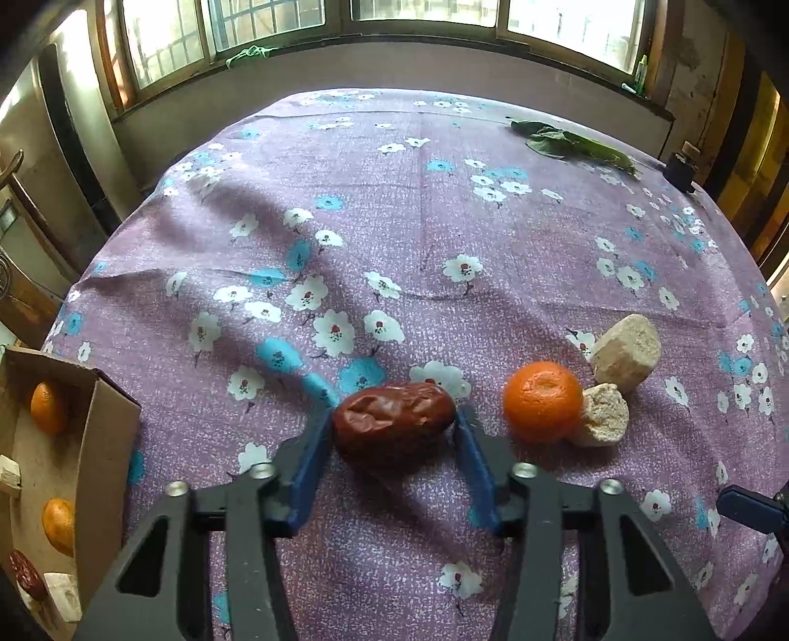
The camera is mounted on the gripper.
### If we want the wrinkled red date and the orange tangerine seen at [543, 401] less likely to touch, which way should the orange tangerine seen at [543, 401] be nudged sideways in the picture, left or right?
right

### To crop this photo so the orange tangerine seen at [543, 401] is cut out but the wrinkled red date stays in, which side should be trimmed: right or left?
right

